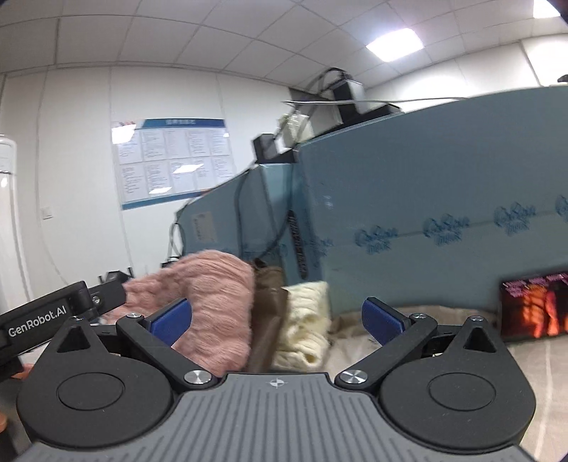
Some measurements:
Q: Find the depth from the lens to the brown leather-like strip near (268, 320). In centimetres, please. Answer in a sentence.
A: The z-distance from the camera to the brown leather-like strip near (268, 320) is 28.7 cm.
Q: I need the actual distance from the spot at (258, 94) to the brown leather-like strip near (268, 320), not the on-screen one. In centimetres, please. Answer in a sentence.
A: The real-world distance between the spot at (258, 94) and the brown leather-like strip near (268, 320) is approximately 323.0 cm.
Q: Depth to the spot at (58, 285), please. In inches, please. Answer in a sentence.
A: The camera sees the spot at (58, 285) at a depth of 56.8 in.
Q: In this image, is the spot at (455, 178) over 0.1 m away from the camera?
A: yes
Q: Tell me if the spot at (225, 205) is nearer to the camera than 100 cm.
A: yes
